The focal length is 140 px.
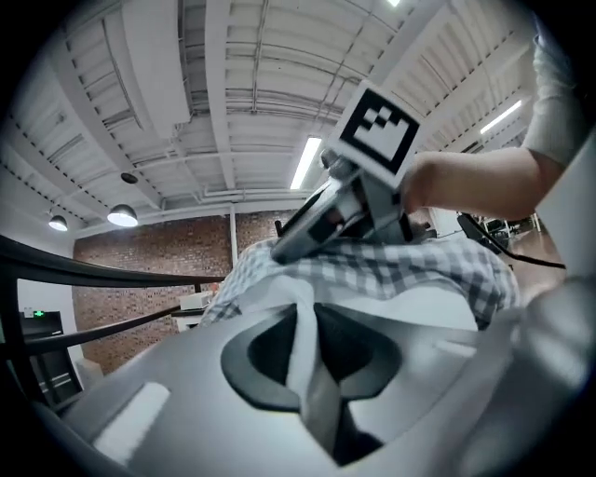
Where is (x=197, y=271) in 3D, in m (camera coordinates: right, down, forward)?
(-2.158, 0.749, 2.481)

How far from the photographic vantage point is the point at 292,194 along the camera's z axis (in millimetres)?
3214

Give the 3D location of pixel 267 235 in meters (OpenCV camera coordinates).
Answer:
(-0.778, -0.005, 3.116)

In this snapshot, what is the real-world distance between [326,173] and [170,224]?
3.641 metres

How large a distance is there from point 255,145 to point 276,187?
134.6 centimetres

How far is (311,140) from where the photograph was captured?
1.591 meters

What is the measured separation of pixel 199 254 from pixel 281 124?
2.909 metres

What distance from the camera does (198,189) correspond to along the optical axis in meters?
2.363

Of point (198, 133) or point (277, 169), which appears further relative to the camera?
point (277, 169)

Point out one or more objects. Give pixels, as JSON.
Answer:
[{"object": "checked cloth", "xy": [420, 276]}]

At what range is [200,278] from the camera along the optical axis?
1239 mm

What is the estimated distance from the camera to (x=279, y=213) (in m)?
3.342

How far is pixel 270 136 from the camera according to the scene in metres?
1.995

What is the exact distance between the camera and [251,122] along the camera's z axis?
1679 mm

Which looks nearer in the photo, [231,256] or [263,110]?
[263,110]

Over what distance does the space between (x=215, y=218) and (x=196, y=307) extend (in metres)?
2.729

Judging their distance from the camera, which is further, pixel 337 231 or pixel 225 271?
pixel 225 271

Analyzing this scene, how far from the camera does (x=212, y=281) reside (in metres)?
1.602
